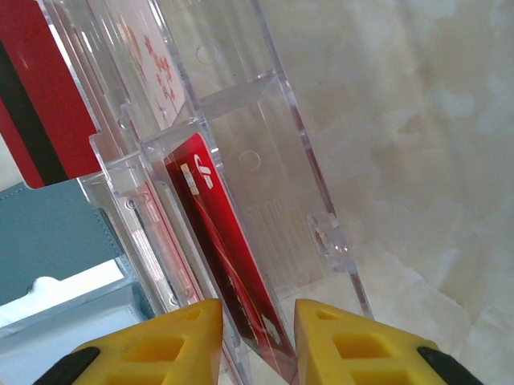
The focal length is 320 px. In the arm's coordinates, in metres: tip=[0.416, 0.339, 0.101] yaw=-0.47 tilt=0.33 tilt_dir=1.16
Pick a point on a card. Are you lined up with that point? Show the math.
Card: pixel (191, 168)
Where the gripper would land: (261, 240)
Gap right in the image ≈ -0.020 m
Gap up in the image ≈ 0.042 m
Image right, in the arm's axes = (cos(yaw), sin(yaw)) = (cos(-0.47), sin(-0.47)) = (0.892, -0.453)
Image up, in the arm's axes = (-sin(yaw), cos(yaw)) = (0.453, 0.892)
Move = gap right × image right + gap up × image up = -0.020 × (0.892, -0.453) + 0.042 × (0.453, 0.892) = (0.001, 0.047) m
Goal = tip + move = (0.416, 0.339) + (0.001, 0.047) = (0.417, 0.386) m
Distance to move = √(0.001² + 0.047²) = 0.047 m
Lined up (within 0.02 m)? 0.047 ≥ 0.02, so no
